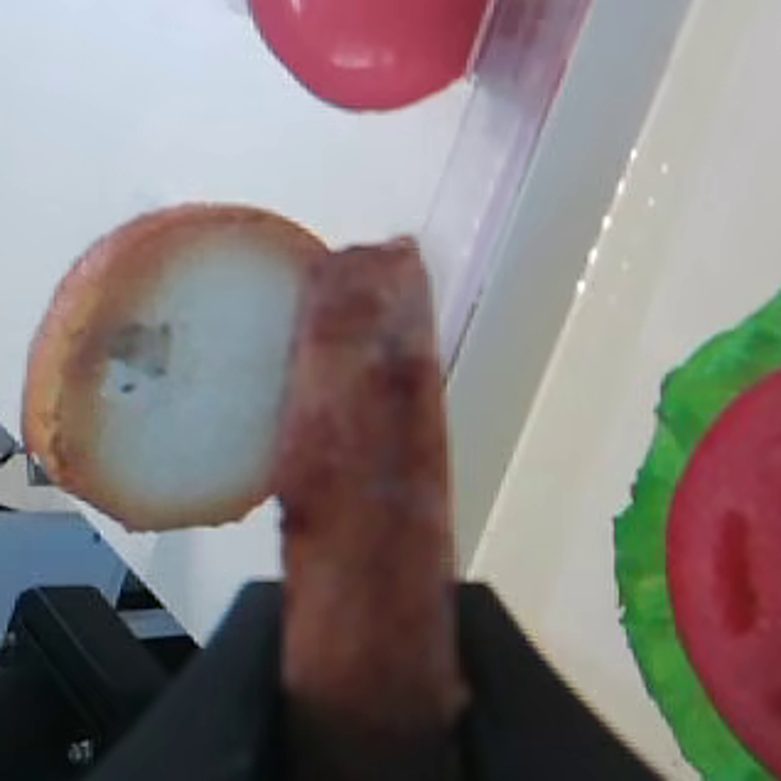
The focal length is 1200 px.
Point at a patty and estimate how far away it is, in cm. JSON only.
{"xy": [367, 477], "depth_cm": 9.3}
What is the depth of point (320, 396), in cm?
9.8
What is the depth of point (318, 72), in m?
0.284
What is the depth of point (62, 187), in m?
0.501
